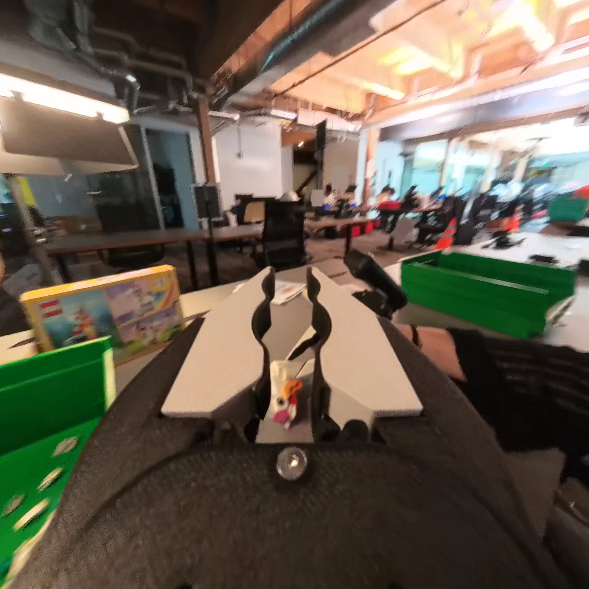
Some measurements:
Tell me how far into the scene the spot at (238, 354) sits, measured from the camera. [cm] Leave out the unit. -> 7.9
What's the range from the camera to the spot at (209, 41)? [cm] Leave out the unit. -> 348.9
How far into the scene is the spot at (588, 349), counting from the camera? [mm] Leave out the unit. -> 433
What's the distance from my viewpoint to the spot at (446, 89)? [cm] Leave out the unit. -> 499.7
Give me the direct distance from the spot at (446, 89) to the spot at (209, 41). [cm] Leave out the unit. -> 457.9
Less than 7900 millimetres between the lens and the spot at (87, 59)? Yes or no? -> yes
